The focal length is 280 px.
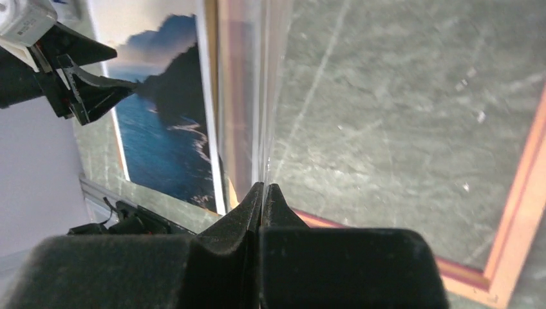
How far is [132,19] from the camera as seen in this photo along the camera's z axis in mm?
453

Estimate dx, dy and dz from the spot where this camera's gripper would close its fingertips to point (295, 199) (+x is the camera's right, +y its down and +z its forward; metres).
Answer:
(0.030, 0.044, 0.230)

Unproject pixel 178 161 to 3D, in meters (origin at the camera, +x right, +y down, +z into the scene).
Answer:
(-0.177, 0.015, 0.496)

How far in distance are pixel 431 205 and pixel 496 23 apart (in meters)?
0.17

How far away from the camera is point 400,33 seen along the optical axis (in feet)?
0.84

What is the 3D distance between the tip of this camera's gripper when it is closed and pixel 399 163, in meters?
0.19

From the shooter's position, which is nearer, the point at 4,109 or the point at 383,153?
the point at 383,153

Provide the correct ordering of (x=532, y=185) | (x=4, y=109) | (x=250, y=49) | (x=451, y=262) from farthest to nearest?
(x=4, y=109) → (x=250, y=49) → (x=451, y=262) → (x=532, y=185)

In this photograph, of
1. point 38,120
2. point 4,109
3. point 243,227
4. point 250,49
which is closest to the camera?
point 243,227

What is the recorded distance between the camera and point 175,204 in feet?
1.81

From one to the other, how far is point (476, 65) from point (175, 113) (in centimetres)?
40.7

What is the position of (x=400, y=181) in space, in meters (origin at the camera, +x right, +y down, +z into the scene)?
(0.130, 0.030, 0.295)

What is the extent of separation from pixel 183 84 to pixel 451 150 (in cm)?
36.7

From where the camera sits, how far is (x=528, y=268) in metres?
0.25

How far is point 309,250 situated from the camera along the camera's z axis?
0.105ft

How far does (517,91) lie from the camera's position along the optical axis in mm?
222

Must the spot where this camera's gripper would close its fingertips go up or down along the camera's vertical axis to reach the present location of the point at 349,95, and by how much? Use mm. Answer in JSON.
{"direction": "up", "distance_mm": 80}

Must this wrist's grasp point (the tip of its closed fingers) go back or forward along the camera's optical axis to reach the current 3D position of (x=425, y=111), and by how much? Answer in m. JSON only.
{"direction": "forward", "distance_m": 0.114}

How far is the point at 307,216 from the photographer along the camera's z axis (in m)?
0.38

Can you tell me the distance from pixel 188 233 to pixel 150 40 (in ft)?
1.17

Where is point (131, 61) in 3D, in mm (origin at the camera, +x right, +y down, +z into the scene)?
(-258, -161, 487)

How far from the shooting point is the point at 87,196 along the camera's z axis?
0.79 metres

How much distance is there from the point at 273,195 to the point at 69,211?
2.920 feet

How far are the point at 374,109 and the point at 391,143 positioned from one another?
3.9cm

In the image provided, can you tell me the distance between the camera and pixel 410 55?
0.26 m

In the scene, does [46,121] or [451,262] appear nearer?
[451,262]
